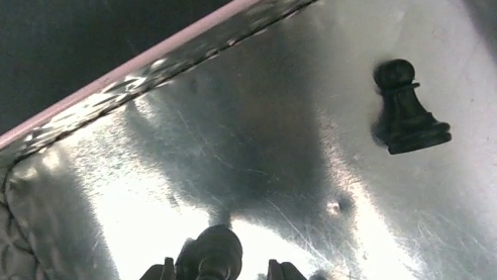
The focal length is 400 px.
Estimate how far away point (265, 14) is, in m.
0.092
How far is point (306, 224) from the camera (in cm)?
11.9
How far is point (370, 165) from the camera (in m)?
0.114
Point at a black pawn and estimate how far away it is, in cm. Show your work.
Position in the image: (410, 128)
Edge pixels: (376, 70), (424, 148)
Size in pixels = √((424 − 376)² + (148 − 70)²) = 92 px
Actual size ≈ 2.5 cm
Distance from the camera = focal length × actual size ÷ size in pixels = 400 × 2.5 ÷ 92 = 10.9 cm
